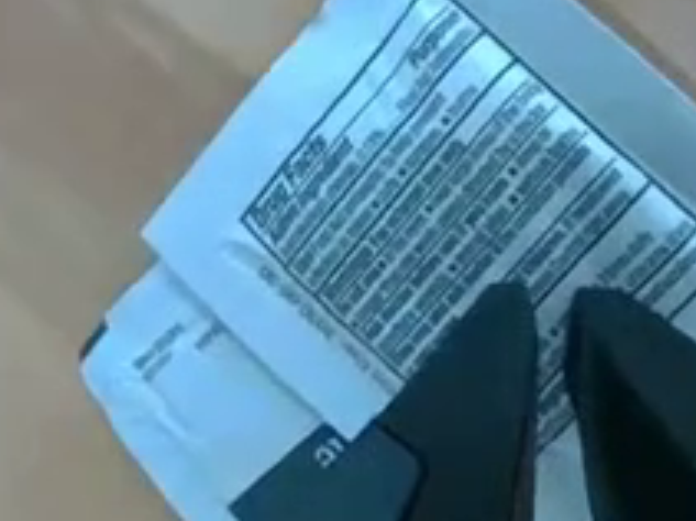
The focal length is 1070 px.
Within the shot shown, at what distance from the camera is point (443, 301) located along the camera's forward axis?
0.114 meters

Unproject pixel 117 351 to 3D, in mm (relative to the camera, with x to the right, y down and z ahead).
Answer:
(-28, 11, 137)

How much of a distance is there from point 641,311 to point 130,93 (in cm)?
6.6

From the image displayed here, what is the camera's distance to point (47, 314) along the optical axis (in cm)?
14.2

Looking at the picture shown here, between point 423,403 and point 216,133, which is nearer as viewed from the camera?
point 423,403

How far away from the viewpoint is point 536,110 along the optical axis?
0.345 feet

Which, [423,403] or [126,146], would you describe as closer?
[423,403]

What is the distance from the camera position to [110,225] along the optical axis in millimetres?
135

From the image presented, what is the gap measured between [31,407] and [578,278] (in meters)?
0.077

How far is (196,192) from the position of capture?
0.127m

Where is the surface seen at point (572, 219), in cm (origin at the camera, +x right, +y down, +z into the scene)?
(2.3, -0.4, 10.6)

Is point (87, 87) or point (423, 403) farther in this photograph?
point (87, 87)

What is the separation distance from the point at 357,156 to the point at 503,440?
5.0cm

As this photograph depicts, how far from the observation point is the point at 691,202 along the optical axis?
0.100 m

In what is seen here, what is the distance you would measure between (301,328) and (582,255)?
3.4 cm

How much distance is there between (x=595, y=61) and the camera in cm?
10.1

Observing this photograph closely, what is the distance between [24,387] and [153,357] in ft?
0.076

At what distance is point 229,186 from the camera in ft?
0.406

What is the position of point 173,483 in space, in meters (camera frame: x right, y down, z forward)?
(-0.020, 0.026, 0.136)

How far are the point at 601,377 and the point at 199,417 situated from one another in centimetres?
5.6

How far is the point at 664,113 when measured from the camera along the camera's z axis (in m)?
0.100
